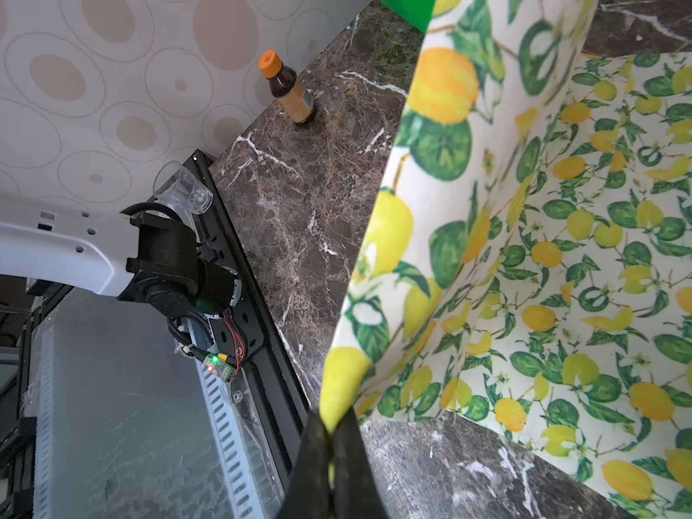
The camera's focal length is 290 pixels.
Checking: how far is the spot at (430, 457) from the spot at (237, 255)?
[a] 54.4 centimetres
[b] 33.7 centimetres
b
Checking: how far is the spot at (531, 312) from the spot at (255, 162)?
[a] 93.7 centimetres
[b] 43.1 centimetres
b
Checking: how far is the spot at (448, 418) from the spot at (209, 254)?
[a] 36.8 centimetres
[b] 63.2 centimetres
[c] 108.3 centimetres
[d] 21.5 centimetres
a
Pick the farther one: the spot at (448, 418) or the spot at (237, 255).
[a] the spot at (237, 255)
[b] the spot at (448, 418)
a
